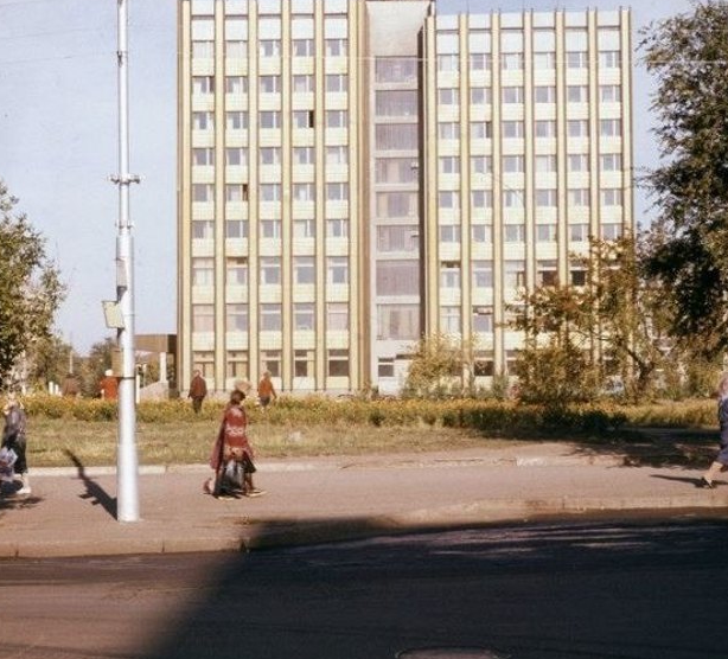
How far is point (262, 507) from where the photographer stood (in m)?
17.1

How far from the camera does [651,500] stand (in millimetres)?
17025

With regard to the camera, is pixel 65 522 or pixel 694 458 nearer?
pixel 65 522

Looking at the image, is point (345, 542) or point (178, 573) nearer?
point (178, 573)

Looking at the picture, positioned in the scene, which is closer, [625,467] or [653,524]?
[653,524]

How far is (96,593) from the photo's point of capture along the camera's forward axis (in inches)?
408

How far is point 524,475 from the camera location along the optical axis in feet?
68.8

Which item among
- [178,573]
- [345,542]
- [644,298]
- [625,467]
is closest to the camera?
[178,573]

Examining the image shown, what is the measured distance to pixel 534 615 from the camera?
344 inches

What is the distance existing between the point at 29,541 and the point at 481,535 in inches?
215

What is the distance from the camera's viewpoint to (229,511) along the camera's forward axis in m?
16.7

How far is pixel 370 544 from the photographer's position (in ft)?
45.7

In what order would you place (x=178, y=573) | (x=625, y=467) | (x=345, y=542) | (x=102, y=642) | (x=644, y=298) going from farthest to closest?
(x=644, y=298) → (x=625, y=467) → (x=345, y=542) → (x=178, y=573) → (x=102, y=642)

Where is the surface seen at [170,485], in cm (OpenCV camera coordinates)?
(-341, 275, 2070)

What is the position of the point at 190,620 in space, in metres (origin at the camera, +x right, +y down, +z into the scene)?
(-1.32, 2.20, 8.92)

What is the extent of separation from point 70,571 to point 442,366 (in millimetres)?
61268

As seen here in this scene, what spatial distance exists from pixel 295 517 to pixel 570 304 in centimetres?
2880

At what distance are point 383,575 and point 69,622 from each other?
10.7ft

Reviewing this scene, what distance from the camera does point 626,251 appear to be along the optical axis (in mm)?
44526

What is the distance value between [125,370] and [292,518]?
9.76 ft

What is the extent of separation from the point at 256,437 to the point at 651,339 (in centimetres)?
1987

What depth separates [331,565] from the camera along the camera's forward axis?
12103mm

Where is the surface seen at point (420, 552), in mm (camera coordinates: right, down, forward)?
(609, 2415, 12710)
